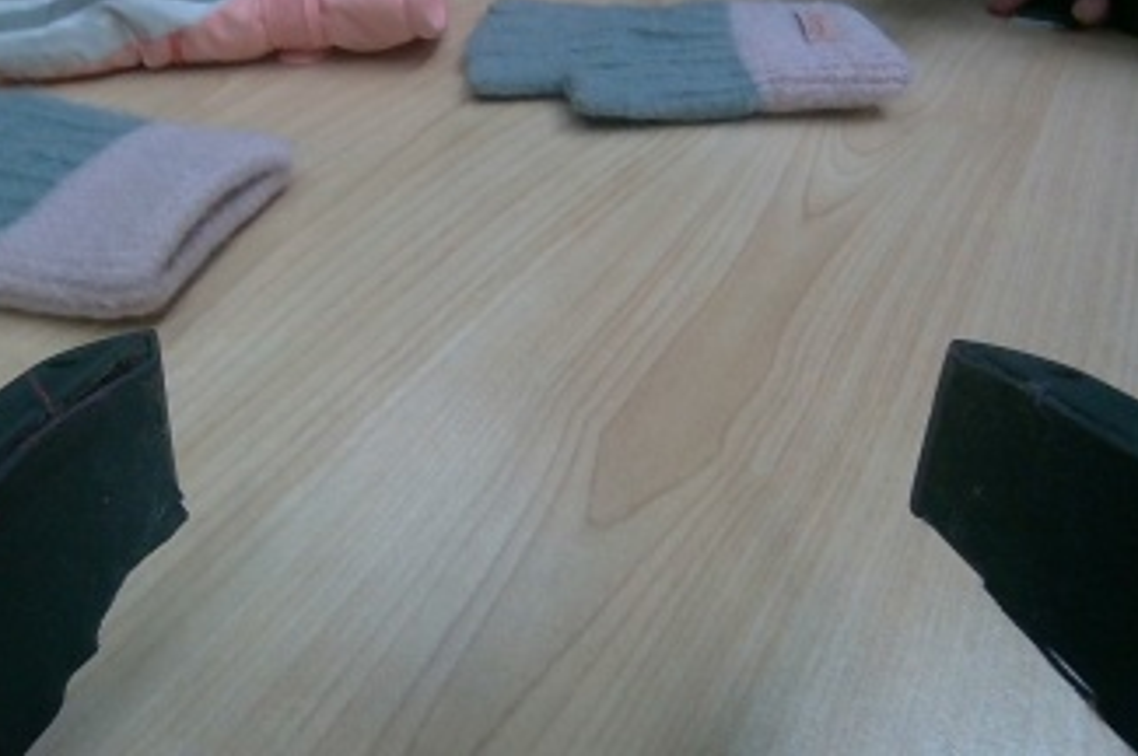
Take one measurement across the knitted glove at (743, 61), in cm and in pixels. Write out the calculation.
Actual size ≈ 15.4 cm
Endpoints: (467, 57), (908, 64)
Apparent size = √((908 - 467)² + (64 - 57)²) = 441 px
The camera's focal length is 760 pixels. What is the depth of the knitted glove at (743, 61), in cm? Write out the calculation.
Distance = focal length · actual size / apparent size = 760 · 15.4 / 441 = 26.5 cm
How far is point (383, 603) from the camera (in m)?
0.132
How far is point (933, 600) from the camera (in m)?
0.131
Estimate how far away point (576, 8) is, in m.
0.320
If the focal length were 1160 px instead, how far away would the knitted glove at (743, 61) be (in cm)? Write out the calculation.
Distance = focal length · actual size / apparent size = 1160 · 15.4 / 441 = 40.5 cm
